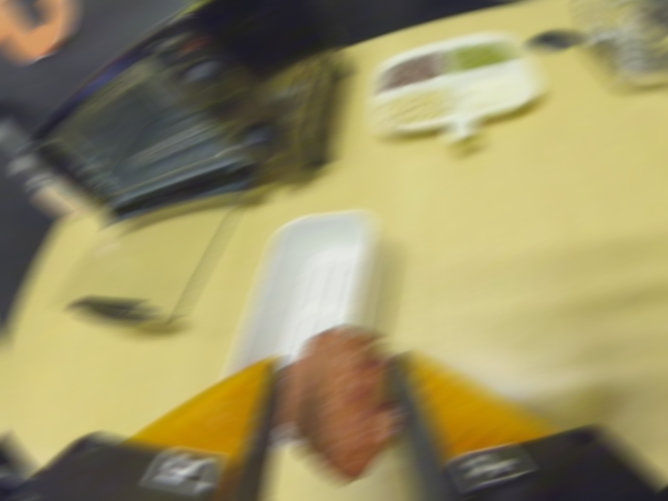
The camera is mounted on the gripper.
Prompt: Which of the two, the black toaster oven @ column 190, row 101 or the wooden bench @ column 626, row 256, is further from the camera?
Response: the black toaster oven

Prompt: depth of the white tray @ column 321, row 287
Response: 0.259 meters

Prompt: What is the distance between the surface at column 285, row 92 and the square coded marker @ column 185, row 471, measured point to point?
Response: 0.309 meters

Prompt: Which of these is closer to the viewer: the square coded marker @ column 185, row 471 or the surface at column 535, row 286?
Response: the square coded marker @ column 185, row 471

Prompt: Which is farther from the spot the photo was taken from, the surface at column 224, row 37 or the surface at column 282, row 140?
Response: the surface at column 282, row 140

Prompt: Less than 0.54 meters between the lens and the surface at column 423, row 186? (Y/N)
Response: Y

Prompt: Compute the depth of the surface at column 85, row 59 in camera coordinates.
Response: 0.560 meters

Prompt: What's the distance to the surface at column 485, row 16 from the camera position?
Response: 0.387 meters

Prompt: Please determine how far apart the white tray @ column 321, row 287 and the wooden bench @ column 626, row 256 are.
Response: 0.208 meters

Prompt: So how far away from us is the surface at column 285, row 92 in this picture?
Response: 0.287 meters

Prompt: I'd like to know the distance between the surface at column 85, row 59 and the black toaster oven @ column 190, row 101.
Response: 0.633 meters

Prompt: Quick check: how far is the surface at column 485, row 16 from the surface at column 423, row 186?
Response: 0.363 meters

